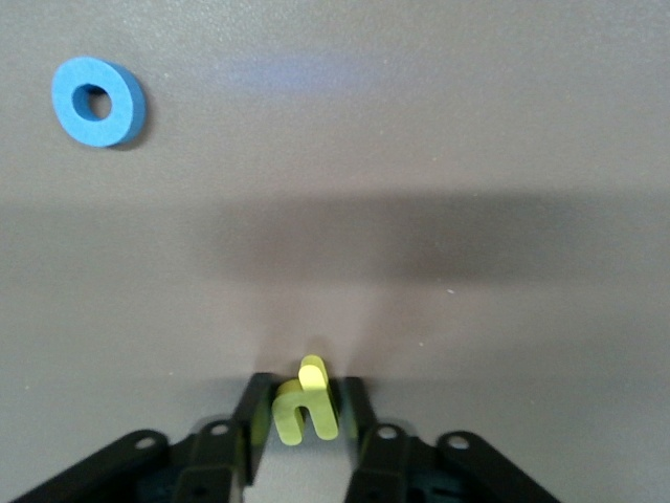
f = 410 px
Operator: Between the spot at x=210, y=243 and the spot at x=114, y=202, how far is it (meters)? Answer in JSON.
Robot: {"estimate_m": 0.03}
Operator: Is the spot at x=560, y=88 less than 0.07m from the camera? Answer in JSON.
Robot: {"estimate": false}
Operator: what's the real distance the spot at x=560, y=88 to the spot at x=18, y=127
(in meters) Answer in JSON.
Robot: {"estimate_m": 0.17}
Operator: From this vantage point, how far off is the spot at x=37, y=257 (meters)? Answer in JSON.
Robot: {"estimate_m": 0.14}
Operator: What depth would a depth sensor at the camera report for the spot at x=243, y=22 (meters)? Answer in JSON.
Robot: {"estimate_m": 0.12}
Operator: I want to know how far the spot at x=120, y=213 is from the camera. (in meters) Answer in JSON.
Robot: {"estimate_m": 0.14}
